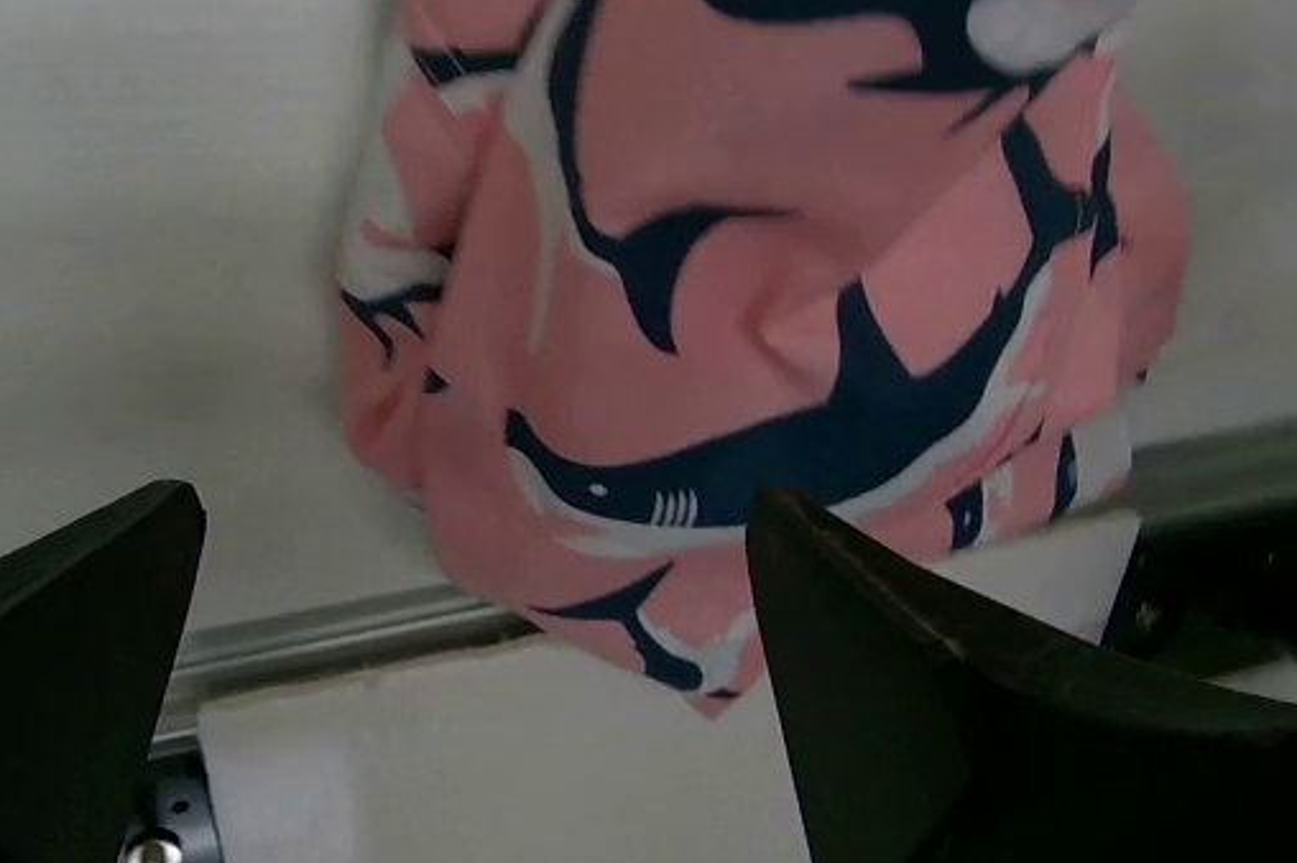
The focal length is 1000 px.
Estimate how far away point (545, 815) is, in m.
0.404
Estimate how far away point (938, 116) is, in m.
0.155
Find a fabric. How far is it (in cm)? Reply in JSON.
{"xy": [764, 180], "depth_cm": 17.3}
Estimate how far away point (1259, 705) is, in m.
0.067
